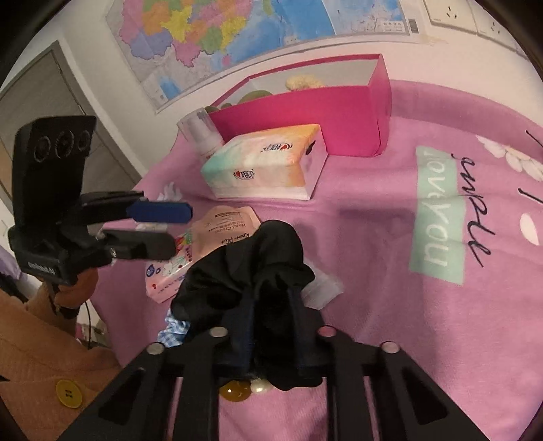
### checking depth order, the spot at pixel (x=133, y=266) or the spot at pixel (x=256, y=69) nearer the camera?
spot at pixel (x=133, y=266)

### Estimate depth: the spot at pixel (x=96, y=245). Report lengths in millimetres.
84

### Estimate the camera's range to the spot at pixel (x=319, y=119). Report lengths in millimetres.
204

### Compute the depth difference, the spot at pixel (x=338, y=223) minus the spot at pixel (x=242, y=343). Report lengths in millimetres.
100

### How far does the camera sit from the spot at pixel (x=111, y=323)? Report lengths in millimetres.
197

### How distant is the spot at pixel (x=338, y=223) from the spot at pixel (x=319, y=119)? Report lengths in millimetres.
125

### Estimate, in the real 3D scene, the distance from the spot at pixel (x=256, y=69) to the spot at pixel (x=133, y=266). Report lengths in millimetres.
462

